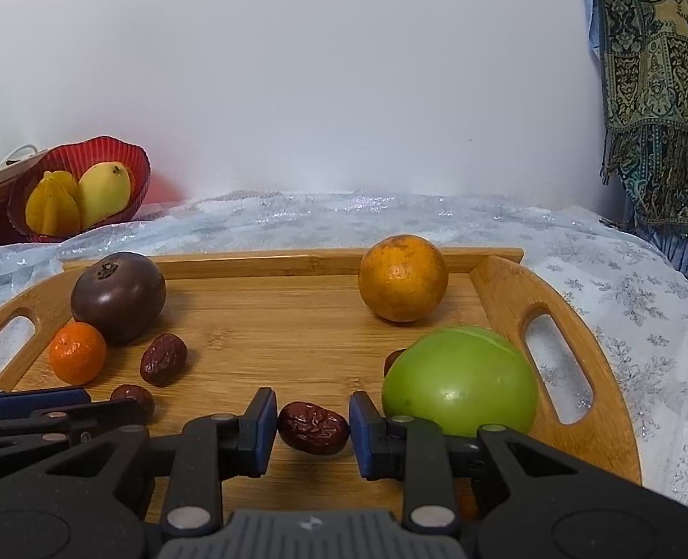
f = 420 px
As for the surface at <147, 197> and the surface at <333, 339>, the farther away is the surface at <147, 197>.
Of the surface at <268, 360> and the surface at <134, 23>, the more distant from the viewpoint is the surface at <134, 23>.
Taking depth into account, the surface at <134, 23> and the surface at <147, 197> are 29.9 centimetres apart.
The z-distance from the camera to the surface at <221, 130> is 59.3 centimetres.
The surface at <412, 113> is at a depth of 57.6 centimetres.
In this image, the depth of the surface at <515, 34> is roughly 50.6 centimetres.
